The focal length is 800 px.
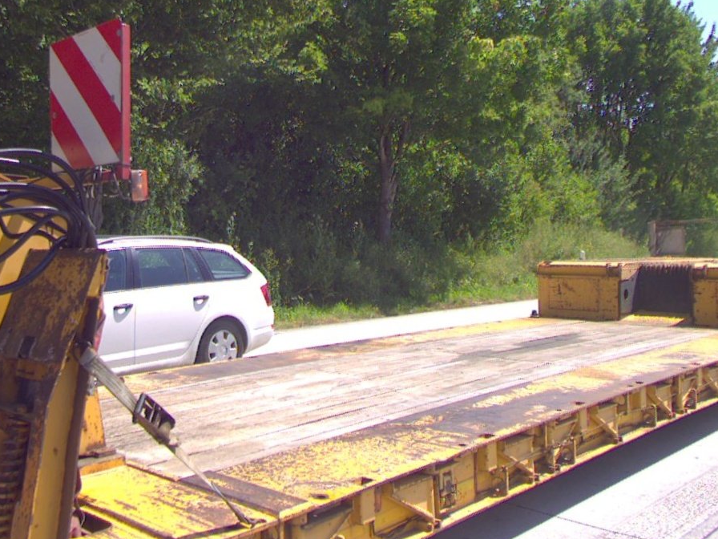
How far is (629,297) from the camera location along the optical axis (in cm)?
1016

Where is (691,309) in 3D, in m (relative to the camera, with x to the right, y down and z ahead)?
(3.67, 0.41, 9.95)

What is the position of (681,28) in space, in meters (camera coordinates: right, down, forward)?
(13.64, -10.13, 37.19)

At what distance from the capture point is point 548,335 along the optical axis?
25.3 ft

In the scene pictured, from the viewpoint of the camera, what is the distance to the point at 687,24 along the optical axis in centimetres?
3711

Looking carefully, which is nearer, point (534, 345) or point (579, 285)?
point (534, 345)

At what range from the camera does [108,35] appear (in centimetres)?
236

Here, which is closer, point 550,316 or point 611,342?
point 611,342

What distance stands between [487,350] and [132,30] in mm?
4927

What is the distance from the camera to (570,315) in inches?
392

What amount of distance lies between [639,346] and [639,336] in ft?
2.05

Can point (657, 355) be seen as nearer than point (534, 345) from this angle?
Yes

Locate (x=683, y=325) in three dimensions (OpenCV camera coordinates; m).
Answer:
(3.25, 0.52, 9.00)

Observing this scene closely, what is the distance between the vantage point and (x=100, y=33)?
237cm

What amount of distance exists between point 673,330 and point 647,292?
1589 millimetres

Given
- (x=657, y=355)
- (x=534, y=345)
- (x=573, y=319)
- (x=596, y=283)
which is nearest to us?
(x=657, y=355)

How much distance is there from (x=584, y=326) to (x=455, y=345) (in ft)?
7.13

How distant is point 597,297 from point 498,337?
9.39ft

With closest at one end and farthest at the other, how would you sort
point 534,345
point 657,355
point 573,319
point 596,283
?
point 657,355 → point 534,345 → point 573,319 → point 596,283

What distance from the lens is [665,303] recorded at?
10186 millimetres

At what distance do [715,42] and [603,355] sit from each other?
4021cm

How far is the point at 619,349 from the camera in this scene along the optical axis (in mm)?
7005

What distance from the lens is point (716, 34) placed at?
141 feet
